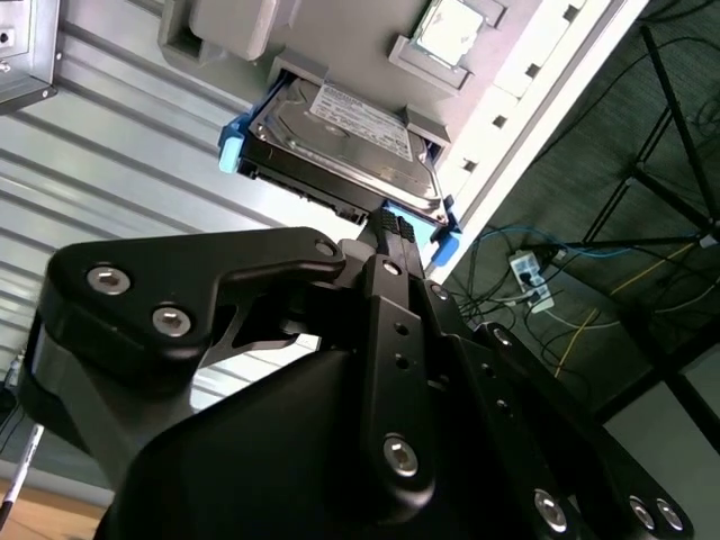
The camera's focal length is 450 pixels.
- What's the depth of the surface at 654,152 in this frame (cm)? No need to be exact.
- 117 cm
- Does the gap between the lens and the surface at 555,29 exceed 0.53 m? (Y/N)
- N
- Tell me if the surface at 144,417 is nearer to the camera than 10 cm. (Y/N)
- Y
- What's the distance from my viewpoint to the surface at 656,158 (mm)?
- 1179 mm
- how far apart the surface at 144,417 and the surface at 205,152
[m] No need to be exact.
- 0.32 m
